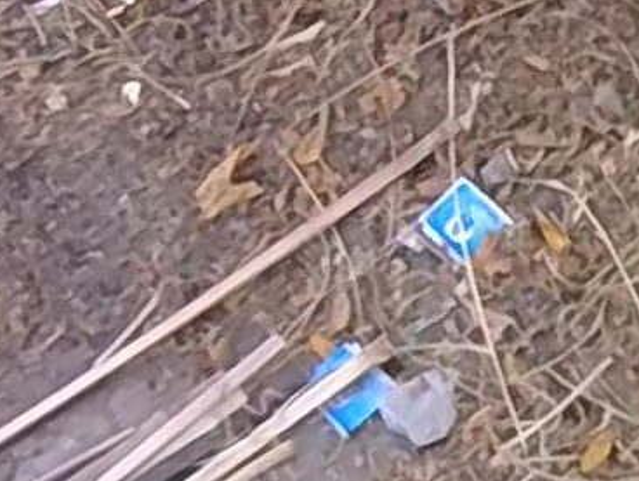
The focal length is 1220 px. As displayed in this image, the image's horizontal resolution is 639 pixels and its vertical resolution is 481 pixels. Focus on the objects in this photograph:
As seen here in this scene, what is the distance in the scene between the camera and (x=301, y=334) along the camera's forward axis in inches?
40.29

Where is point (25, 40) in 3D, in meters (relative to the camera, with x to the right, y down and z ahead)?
(-0.280, -0.192, 1.206)

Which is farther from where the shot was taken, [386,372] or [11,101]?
[11,101]

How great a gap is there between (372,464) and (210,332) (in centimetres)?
18.3

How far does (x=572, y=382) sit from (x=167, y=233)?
37.8 centimetres

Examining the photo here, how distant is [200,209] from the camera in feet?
3.569

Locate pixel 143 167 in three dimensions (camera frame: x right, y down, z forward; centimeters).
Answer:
(-15.8, -6.6, 112.7)

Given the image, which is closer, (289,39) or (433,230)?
(433,230)

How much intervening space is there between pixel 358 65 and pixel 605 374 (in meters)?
0.370

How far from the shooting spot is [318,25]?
1133 mm

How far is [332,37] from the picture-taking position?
1.125 metres

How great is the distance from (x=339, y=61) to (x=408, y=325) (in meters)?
0.265

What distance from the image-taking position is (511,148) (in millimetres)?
1041

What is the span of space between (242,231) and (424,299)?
0.572 ft

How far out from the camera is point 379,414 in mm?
973

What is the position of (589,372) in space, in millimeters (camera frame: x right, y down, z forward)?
(211, 104, 936)

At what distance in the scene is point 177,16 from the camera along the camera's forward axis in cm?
118.3

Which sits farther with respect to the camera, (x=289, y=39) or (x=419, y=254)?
(x=289, y=39)

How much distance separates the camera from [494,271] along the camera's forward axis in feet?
3.278

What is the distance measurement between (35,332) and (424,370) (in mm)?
334

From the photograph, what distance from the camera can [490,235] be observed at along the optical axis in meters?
1.013
